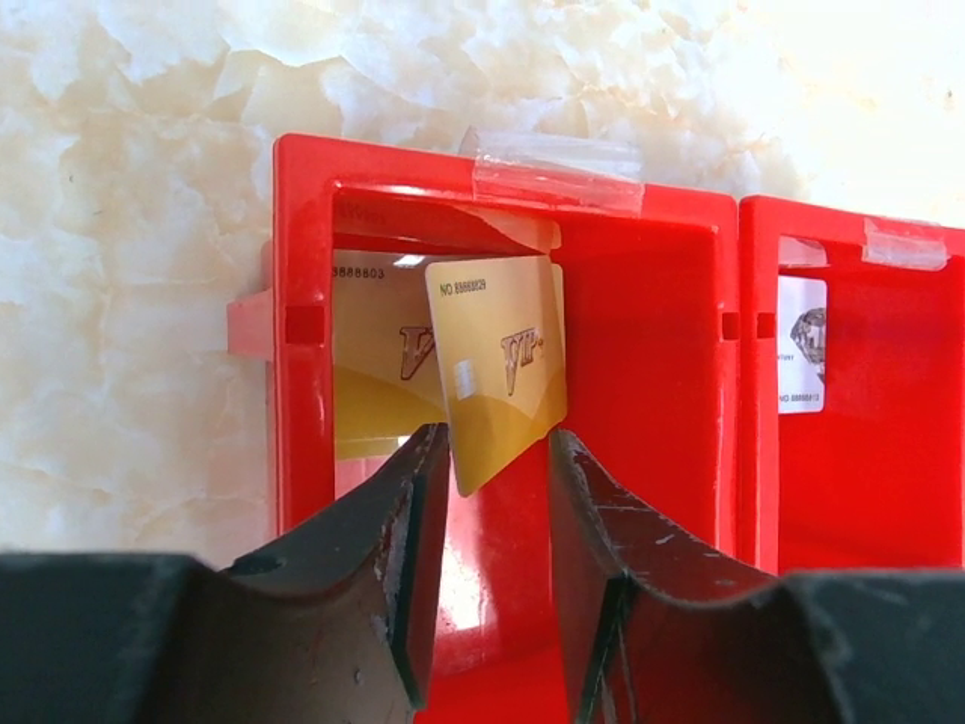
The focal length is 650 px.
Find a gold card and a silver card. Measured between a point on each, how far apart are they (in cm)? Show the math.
Gold card: pixel (499, 370), depth: about 18.5 cm
Silver card: pixel (799, 344), depth: about 25.9 cm
Gap across the image: about 12.1 cm
Depth gap = 25.9 - 18.5 = 7.4 cm
Straight-line distance = sqrt(gap across the image^2 + depth gap^2) = sqrt(12.1^2 + 7.4^2) = 14.2 cm
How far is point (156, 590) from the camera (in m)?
0.032
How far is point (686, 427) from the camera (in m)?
0.182
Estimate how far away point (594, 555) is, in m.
0.078
